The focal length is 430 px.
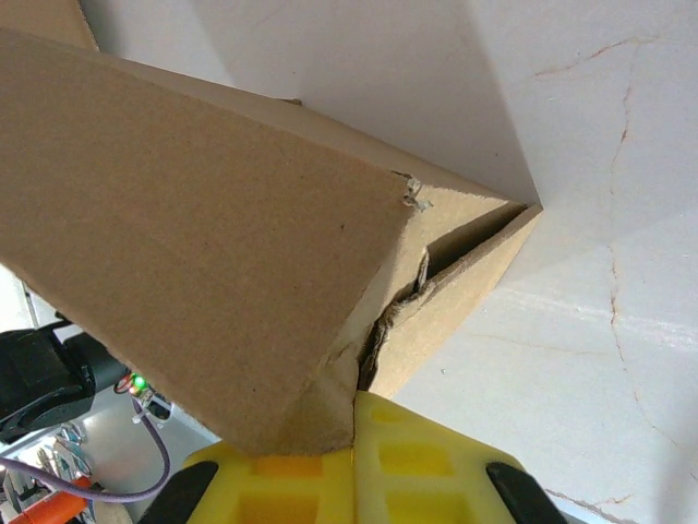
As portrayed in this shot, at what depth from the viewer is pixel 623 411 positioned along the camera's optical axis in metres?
0.204

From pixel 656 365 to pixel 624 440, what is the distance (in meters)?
0.045

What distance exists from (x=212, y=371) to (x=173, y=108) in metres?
0.058

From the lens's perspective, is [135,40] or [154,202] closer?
[154,202]

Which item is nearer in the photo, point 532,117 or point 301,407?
point 301,407

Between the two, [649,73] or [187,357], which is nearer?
[187,357]

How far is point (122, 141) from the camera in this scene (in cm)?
9.4

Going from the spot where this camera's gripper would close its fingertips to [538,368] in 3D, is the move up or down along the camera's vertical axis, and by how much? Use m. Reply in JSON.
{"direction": "down", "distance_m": 0.022}

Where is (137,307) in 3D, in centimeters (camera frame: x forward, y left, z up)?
(7.8, 3.8, -0.8)

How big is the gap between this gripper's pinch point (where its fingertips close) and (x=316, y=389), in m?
0.030

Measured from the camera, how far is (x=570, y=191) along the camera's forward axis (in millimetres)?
189

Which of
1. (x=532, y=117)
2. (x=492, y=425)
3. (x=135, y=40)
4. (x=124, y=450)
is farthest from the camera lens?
(x=124, y=450)

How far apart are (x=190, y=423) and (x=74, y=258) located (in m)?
0.434

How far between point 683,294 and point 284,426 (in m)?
0.187

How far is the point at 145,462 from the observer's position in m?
0.574

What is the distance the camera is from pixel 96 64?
10.6 centimetres

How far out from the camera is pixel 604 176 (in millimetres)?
180

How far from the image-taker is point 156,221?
0.083m

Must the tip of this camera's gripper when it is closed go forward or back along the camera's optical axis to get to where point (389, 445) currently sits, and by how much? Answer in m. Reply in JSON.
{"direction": "back", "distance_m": 0.023}

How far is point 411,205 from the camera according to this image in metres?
0.069

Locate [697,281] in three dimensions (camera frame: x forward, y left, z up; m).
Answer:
(0.173, -0.143, -0.008)

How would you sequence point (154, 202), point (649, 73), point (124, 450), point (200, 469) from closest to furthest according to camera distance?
point (200, 469) → point (154, 202) → point (649, 73) → point (124, 450)

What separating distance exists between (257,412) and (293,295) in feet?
0.061

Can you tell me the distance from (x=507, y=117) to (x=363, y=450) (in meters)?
0.175

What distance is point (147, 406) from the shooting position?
1.600 feet

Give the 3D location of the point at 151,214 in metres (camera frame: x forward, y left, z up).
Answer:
(0.084, 0.039, 0.009)

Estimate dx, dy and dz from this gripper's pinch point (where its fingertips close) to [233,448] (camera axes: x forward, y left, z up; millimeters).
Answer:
(-27, 19, 5)
